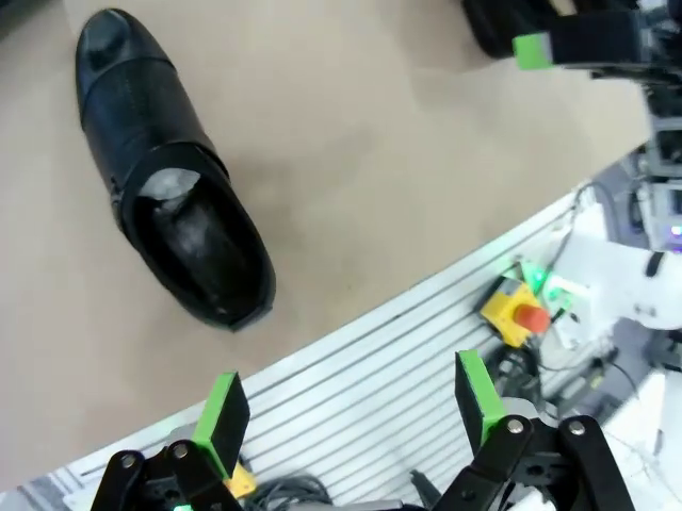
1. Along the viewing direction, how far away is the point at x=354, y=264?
348mm
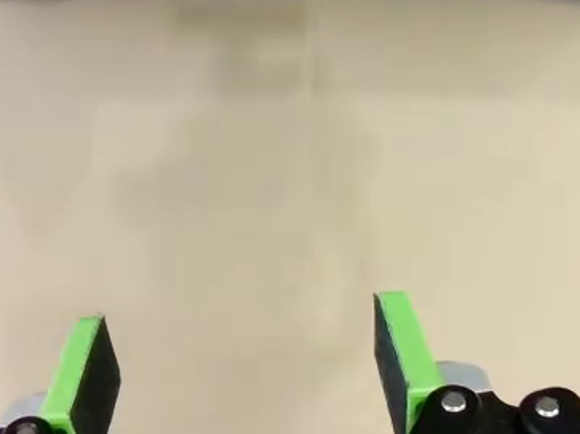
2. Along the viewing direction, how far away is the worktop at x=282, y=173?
373mm
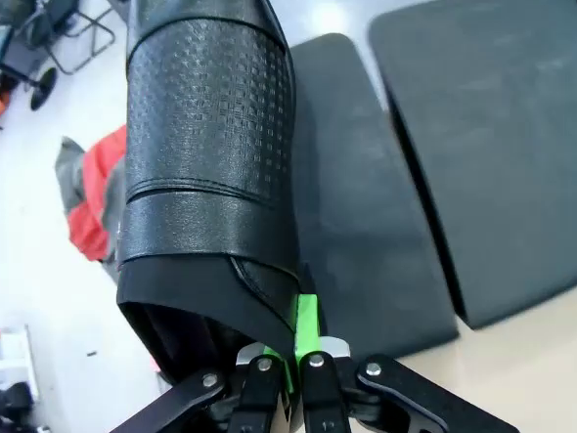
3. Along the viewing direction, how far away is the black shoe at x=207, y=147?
110mm
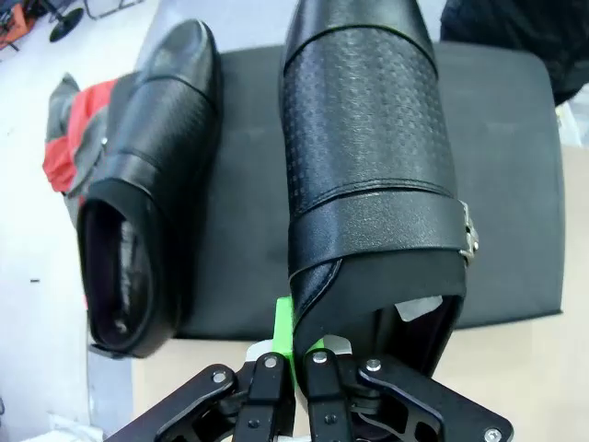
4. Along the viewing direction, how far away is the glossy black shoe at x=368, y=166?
109mm
